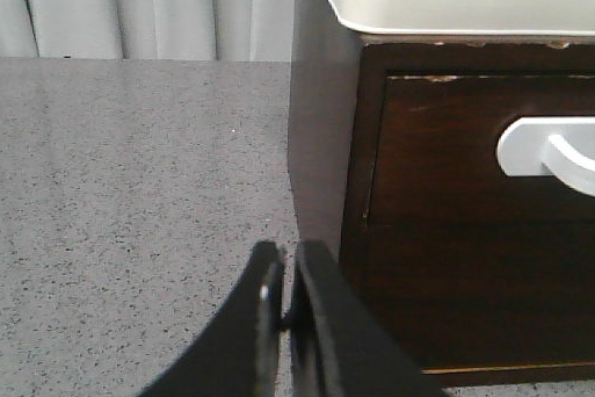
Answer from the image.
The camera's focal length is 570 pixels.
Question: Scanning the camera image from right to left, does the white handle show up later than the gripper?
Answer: no

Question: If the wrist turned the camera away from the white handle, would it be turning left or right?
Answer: left

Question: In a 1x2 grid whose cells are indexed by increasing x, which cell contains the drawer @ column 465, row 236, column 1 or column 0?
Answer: column 1

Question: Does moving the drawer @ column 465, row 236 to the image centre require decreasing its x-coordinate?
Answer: yes

